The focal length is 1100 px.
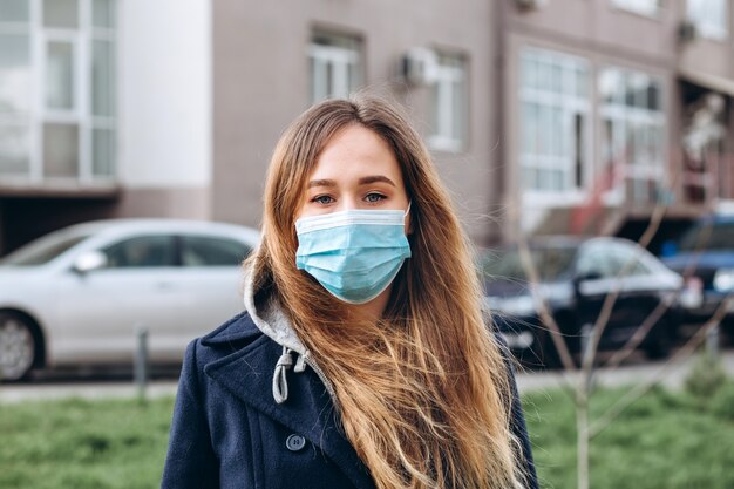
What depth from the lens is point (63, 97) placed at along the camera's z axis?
1708 centimetres

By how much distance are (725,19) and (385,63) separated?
14.9 metres

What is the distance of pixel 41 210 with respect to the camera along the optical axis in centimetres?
1775

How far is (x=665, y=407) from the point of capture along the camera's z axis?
984 cm

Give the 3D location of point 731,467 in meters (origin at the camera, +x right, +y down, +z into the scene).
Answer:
(2.53, 1.55, 7.63)

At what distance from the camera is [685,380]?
34.2 ft

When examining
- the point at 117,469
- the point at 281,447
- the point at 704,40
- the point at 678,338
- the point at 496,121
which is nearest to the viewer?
the point at 281,447

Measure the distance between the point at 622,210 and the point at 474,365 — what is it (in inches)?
778

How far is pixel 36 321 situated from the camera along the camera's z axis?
11484 mm

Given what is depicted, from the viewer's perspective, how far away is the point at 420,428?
2430 mm

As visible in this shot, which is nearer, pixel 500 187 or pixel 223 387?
pixel 223 387

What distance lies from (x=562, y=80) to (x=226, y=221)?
10.2m

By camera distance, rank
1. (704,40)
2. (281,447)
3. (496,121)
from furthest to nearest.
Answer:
(704,40)
(496,121)
(281,447)

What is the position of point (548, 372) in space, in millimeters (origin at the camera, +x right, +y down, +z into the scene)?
(1947, 1374, 11828)

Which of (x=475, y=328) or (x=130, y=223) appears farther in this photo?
(x=130, y=223)

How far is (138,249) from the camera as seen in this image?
11.9 meters

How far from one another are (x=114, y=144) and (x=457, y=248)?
1552cm

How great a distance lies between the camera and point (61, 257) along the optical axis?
11.7m

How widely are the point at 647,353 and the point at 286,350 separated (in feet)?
45.2

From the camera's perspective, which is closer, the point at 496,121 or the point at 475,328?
the point at 475,328

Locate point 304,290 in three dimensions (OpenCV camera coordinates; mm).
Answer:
(-142, 103, 2490)

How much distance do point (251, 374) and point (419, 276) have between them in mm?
491

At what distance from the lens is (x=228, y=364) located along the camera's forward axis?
2.41 m
